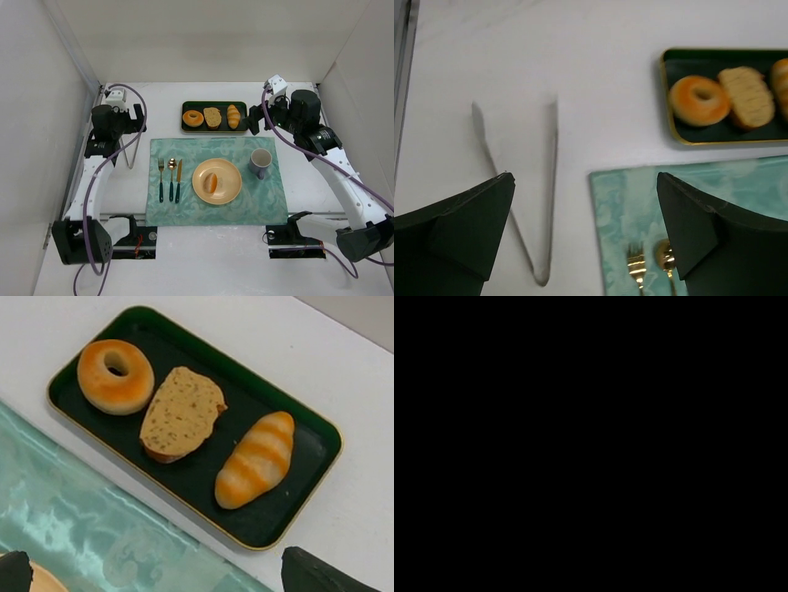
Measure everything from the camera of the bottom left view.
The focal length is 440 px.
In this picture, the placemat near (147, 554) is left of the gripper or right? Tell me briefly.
Relative to the gripper, the placemat near (147, 554) is on the left.
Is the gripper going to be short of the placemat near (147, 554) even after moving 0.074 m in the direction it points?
yes
